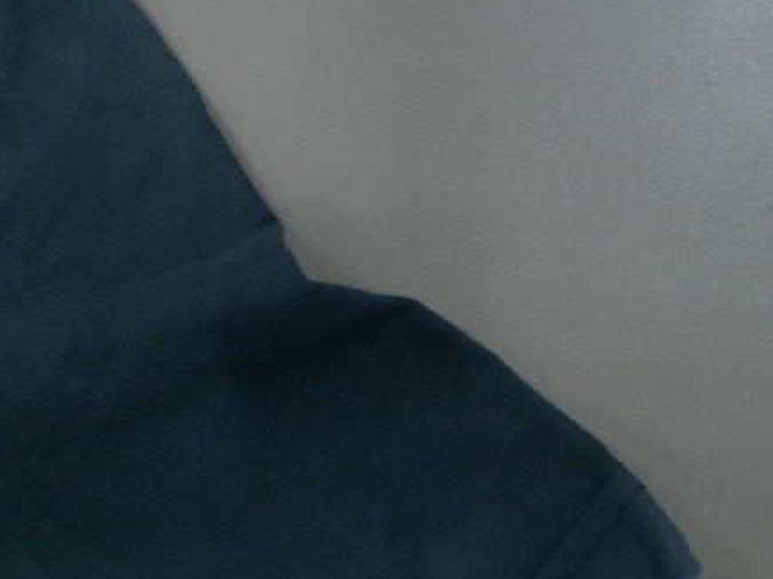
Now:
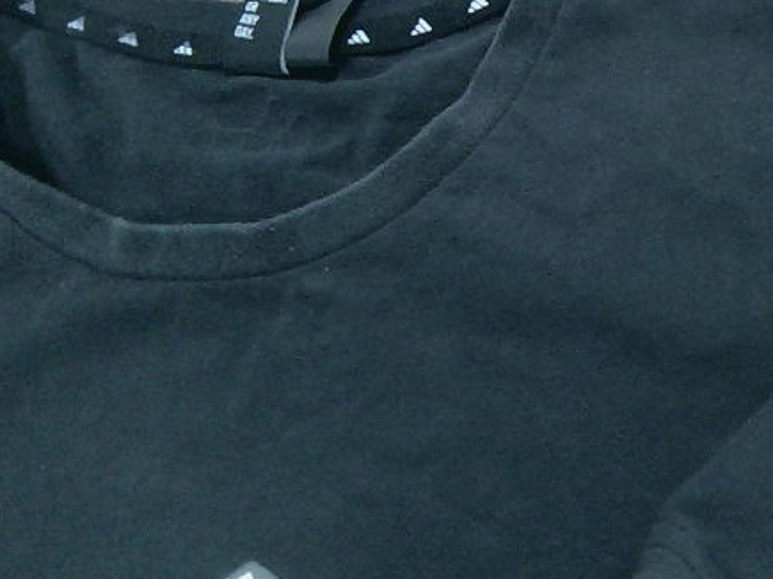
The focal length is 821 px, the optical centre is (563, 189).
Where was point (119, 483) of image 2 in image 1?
out of view
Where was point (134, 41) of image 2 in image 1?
out of view
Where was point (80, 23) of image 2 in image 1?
out of view
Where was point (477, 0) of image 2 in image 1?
out of view
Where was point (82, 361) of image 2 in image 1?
out of view
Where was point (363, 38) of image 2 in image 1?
out of view
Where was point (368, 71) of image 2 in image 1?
out of view
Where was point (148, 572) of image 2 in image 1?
out of view
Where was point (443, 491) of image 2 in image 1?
out of view
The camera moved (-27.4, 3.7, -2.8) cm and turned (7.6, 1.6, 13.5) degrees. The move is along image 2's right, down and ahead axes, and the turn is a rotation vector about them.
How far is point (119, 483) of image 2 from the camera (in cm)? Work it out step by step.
Same point in image 1: out of view, so can't triangulate
Depth by eye ≈ 21.9 cm
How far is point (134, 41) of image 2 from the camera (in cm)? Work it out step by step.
Same point in image 1: out of view, so can't triangulate
Depth by eye ≈ 26.3 cm
